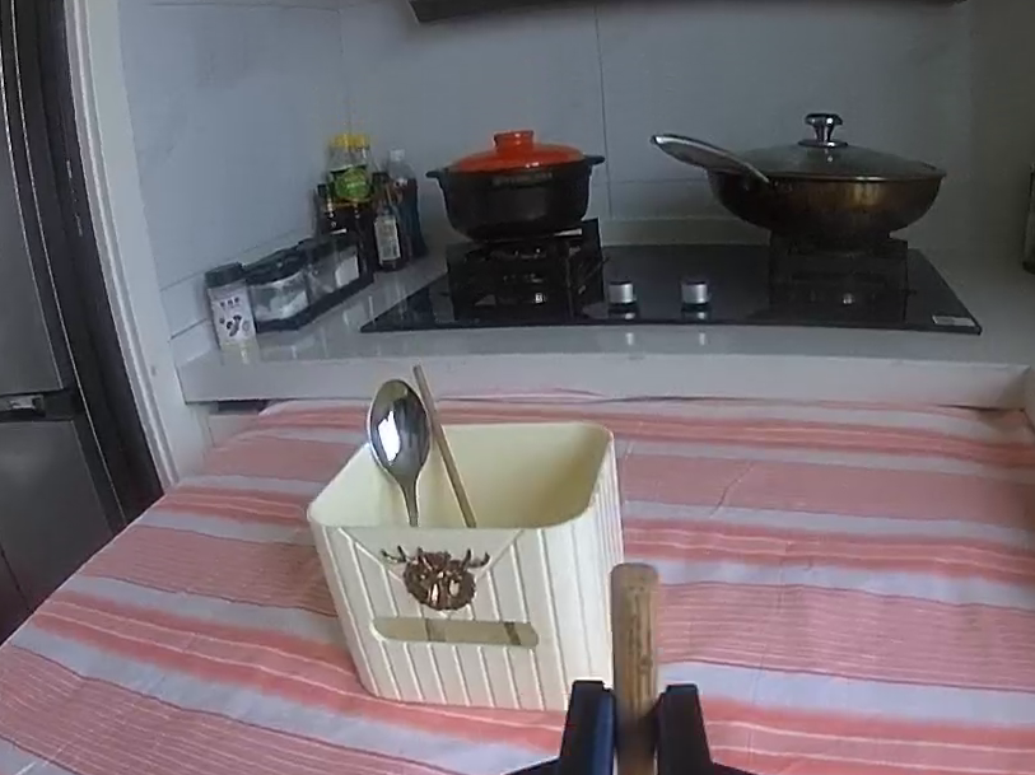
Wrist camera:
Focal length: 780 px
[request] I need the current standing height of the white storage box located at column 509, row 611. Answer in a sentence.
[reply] The white storage box located at column 509, row 611 stands 12.2 centimeters high.
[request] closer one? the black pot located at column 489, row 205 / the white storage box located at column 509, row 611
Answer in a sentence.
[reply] Looking at the black pot located at column 489, row 205 and the white storage box located at column 509, row 611, the camera sits closer to the white storage box.
